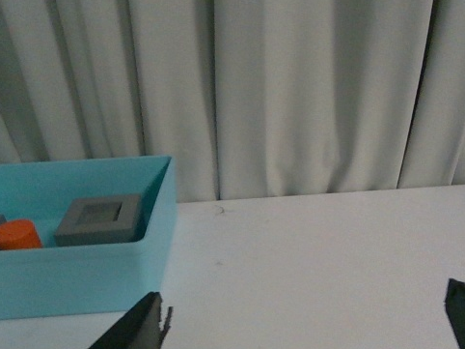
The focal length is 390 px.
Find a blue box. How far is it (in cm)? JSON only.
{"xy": [49, 281], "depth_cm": 41.4}
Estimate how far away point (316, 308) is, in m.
0.46
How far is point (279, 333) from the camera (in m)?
0.43
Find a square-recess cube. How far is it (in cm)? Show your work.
Location: (96, 219)
Endpoints: (61, 222), (139, 217)
Apparent size = sqrt((139 - 61)^2 + (222 - 217)^2) = 78 px
Physical size ≈ 9.3 cm
Distance = focal length * physical size / apparent size = 390 * 9.3 / 78 = 46.5 cm
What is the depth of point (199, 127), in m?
0.60
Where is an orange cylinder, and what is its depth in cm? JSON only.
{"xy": [17, 234], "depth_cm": 45.1}
